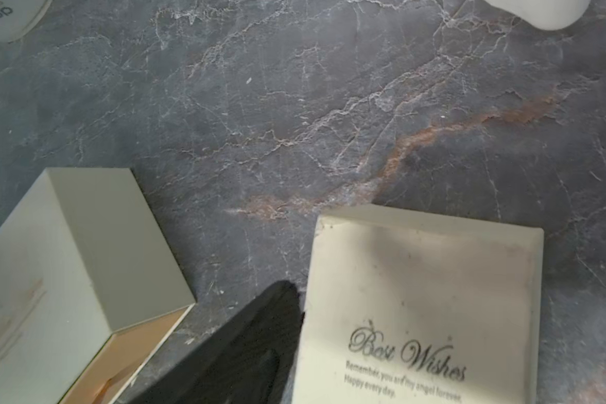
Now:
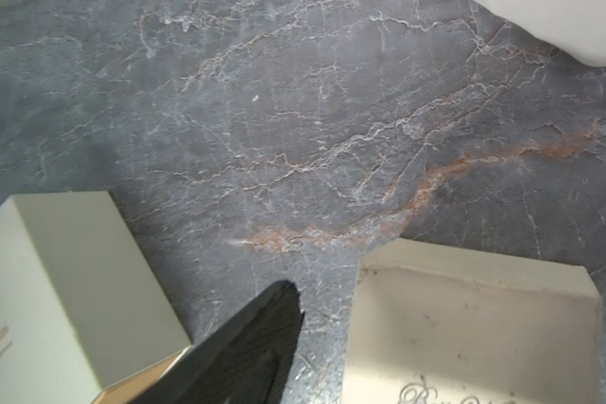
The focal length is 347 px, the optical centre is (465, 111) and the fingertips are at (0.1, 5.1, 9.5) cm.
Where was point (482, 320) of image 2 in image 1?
[424, 269]
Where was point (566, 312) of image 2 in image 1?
[501, 261]
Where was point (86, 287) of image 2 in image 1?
[105, 247]
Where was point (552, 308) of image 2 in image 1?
[488, 257]
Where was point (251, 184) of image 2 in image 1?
[245, 158]
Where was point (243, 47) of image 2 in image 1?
[238, 35]
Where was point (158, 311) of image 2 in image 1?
[168, 272]
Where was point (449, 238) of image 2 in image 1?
[416, 204]
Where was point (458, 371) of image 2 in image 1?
[402, 317]
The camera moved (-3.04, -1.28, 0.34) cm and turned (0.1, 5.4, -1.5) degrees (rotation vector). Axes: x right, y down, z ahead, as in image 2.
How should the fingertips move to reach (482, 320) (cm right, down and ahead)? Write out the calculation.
Match in image 1: (424, 269)
Lens distortion: small
Without the rotation = (424, 269) rotated by (-0.1, -5.4, 1.5) degrees = (386, 271)
Parallax in x = 386 − 482 = -96 px
Pixels from centre = 386 − 465 = -79 px
Depth = (focal length × move right − pixels from centre × move ahead) ÷ parallax = (347 × (-3.04) − (-79) × 0.34) ÷ (-96) = (-1054.88 − (-26.86)) ÷ (-96) = -1028.02 ÷ (-96) = 10.7 cm
Right of the camera ≈ 0.5 cm
Down from the camera ≈ 6.1 cm
From the fingertips = (right, down, depth) − fingertips = (0.5, 6.1, 10.7) − (0.1, 5.1, 9.5) = (0.4, 1.0, 1.2) cm
Between the fingers? maybe
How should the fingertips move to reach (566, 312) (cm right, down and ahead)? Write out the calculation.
Match in image 1: (501, 261)
Lens distortion: small
Without the rotation = (501, 261) rotated by (-0.1, -5.4, 1.5) degrees = (464, 261)
Parallax in x = 464 − 566 = -102 px
Pixels from centre = 464 − 465 = -1 px
Depth = (focal length × move right − pixels from centre × move ahead) ÷ parallax = (347 × (-3.04) − (-1) × 0.34) ÷ (-102) = (-1054.88 − (-0.34)) ÷ (-102) = -1054.54 ÷ (-102) = 10.3 cm
Right of the camera ≈ 3.0 cm
Down from the camera ≈ 5.6 cm
From the fingertips = (right, down, depth) − fingertips = (3.0, 5.6, 10.3) − (0.1, 5.1, 9.5) = (2.9, 0.5, 0.8) cm
Between the fingers? maybe
